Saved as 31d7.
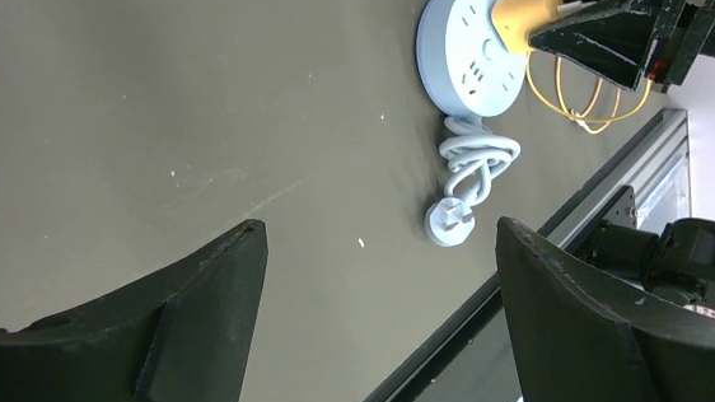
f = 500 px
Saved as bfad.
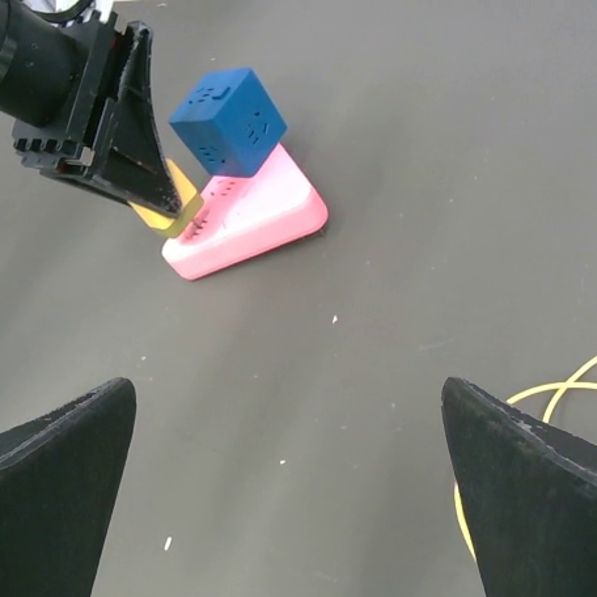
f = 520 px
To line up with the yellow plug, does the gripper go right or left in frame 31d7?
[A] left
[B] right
B
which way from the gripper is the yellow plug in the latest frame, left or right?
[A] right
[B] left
B
